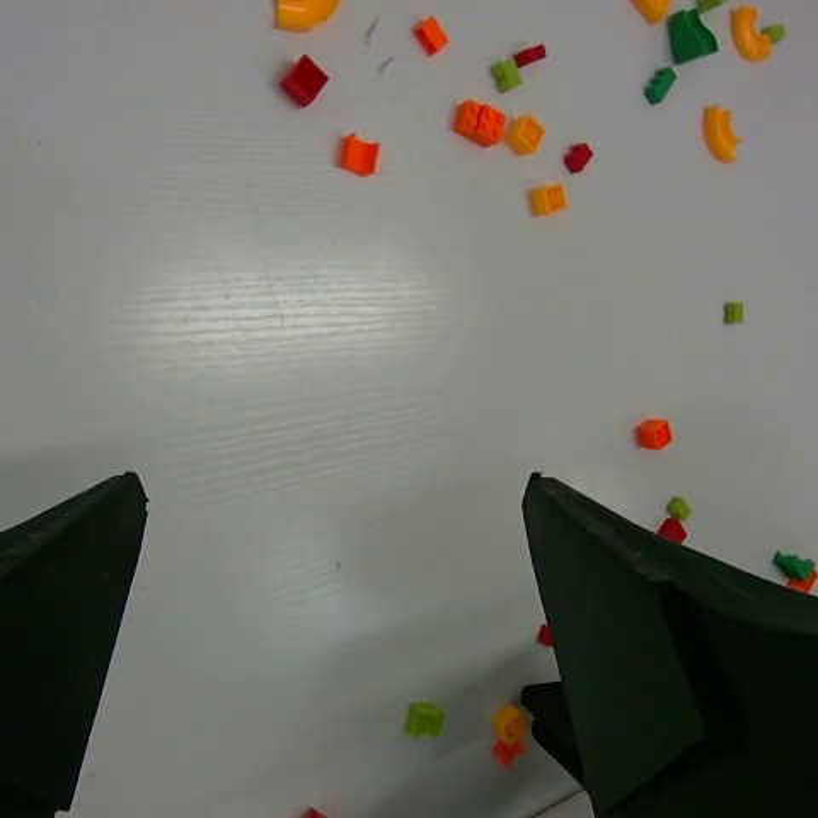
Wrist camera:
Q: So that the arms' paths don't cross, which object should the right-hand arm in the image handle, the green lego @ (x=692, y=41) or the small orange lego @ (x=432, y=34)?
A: the green lego
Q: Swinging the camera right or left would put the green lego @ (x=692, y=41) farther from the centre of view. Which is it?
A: left
